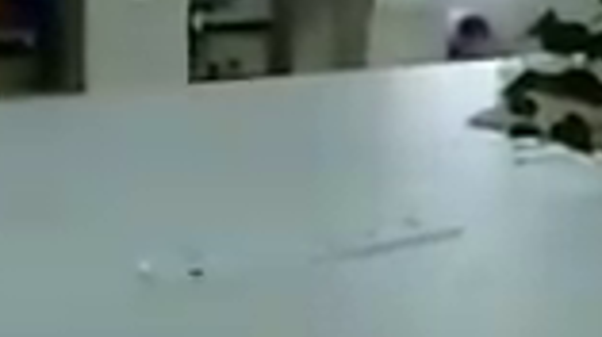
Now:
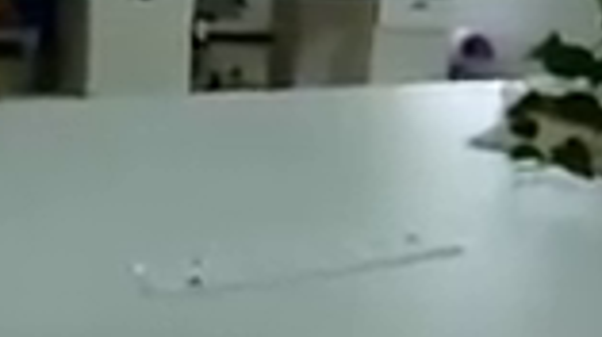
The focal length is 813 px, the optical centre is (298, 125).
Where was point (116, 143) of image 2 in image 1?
[116, 140]
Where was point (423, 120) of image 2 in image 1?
[421, 103]
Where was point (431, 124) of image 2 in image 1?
[429, 106]
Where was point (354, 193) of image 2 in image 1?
[354, 178]
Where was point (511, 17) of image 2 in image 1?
out of view
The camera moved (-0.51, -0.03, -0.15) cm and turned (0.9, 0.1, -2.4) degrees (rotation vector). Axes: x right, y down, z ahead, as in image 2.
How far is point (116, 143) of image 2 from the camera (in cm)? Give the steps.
Match in image 1: (116, 140)
Lens distortion: small
Corrected for the turn = (116, 140) rotated by (-0.9, -0.1, 2.4) degrees = (114, 145)
Disparity in x = 114 - 116 = -2 px, too small to triangulate
Depth by eye: about 98.7 cm
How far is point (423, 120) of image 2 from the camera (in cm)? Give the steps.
Match in image 1: (421, 103)
Lens distortion: small
Corrected for the turn = (421, 103) rotated by (-0.9, -0.1, 2.4) degrees = (420, 121)
Disparity in x = 420 - 423 = -3 px, too small to triangulate
Depth by eye: about 121.2 cm
